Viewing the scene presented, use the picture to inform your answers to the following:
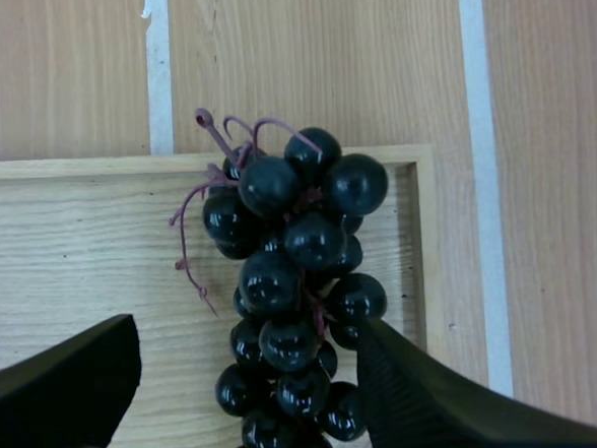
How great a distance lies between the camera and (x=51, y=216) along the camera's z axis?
19.0 centimetres

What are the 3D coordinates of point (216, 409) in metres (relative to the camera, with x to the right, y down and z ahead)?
(-0.040, 0.090, 0.189)

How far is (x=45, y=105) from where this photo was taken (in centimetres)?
20.0

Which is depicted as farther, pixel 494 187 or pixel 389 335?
pixel 494 187

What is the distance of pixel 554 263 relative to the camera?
20.0cm

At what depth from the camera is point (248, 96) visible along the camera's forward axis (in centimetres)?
20.1

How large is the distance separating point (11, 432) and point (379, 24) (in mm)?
214

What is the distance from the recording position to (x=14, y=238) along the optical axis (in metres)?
0.189

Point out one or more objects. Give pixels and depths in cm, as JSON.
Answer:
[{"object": "shallow rectangular wooden tray", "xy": [67, 253], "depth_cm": 18.9}, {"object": "desk", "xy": [67, 69], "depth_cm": 20.0}]

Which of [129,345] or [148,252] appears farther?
[148,252]

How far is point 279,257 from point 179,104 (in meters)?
0.114

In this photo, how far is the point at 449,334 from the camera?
0.651 feet

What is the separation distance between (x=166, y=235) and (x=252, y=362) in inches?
3.01

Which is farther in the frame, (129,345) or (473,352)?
(473,352)

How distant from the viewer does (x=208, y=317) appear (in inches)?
7.47

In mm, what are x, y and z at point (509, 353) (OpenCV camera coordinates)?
(106, 65, 198)

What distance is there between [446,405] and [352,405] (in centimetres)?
9.3

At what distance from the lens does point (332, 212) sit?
0.430 feet
